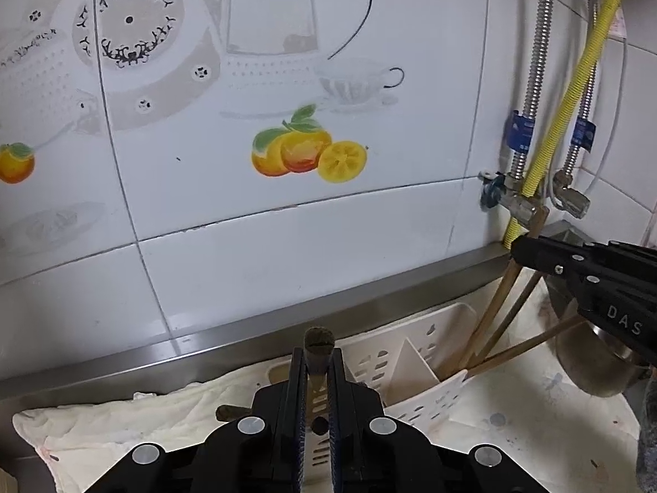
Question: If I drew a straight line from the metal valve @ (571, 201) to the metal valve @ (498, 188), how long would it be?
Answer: 0.133 meters.

